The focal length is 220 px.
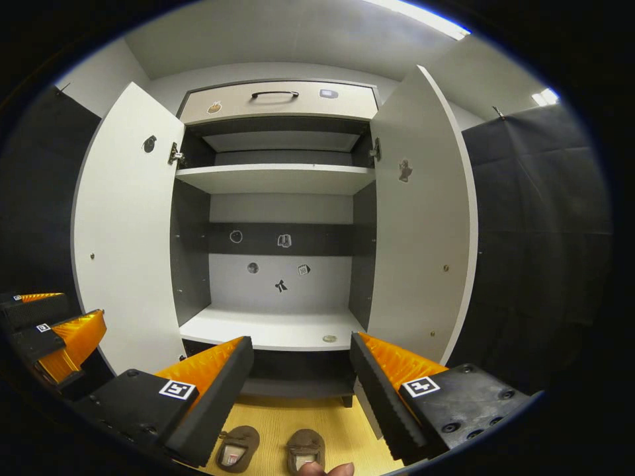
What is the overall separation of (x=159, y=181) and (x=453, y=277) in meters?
0.515

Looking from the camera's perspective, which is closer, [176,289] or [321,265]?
[176,289]

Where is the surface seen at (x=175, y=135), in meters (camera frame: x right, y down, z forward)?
(-0.305, -0.262, 0.339)

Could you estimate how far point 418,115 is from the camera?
0.247 meters

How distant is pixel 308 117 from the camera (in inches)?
16.76

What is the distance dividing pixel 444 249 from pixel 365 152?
404mm

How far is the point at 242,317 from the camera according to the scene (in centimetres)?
57.6

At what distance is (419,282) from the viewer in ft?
0.917

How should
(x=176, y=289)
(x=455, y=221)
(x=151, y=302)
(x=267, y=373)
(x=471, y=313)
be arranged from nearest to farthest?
(x=455, y=221) < (x=151, y=302) < (x=176, y=289) < (x=267, y=373) < (x=471, y=313)

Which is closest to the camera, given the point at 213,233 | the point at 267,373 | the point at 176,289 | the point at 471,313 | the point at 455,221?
the point at 455,221

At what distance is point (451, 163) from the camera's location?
204 millimetres

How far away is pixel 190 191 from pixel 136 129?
302 mm

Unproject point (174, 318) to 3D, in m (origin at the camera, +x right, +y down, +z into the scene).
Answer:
(-0.330, 0.215, 0.382)

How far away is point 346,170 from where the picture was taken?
1.438 ft

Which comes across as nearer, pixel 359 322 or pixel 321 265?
pixel 359 322

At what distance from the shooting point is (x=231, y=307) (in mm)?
653

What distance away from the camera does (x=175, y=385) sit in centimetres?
5.9

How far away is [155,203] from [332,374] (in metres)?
0.708

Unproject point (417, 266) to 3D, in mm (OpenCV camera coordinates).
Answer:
(150, 47, 291)

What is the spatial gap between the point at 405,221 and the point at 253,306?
1.948 feet

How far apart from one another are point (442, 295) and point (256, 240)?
0.608 m

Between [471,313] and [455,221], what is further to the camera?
[471,313]

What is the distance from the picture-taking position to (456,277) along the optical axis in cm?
20.2
